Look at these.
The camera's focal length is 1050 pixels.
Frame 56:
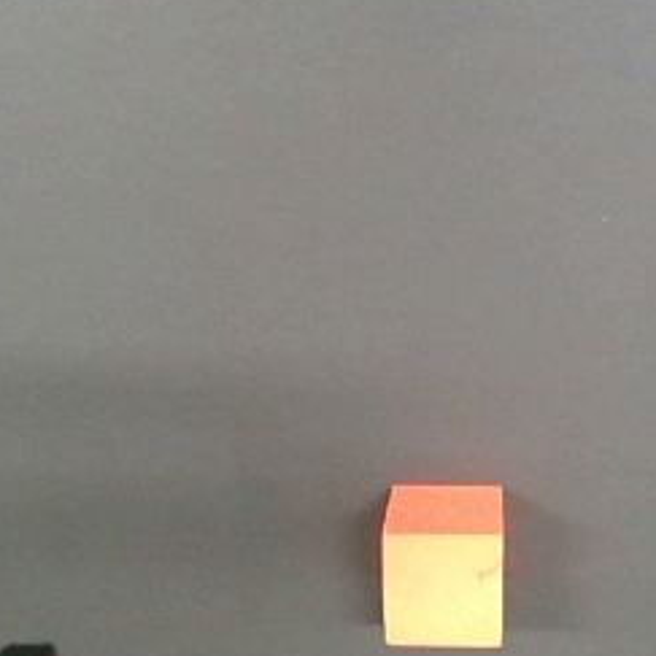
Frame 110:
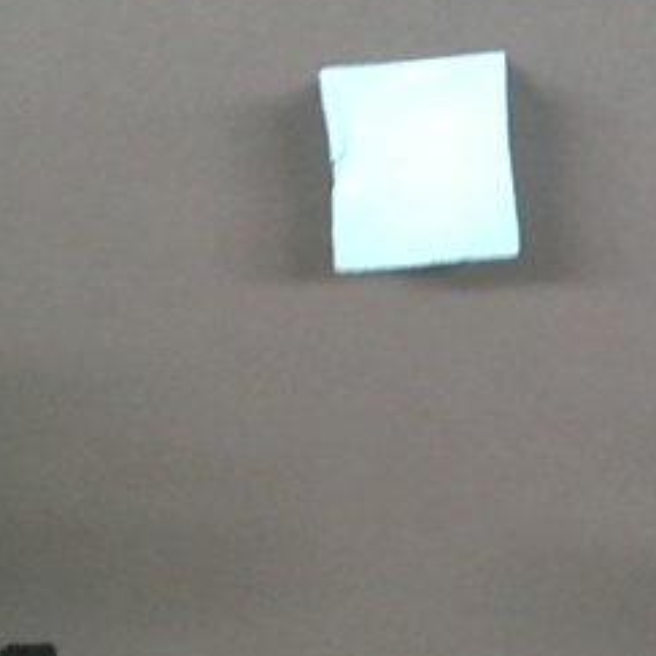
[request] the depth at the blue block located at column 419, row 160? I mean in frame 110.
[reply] 13.4 inches
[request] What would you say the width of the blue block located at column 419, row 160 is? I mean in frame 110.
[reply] 2.3 inches
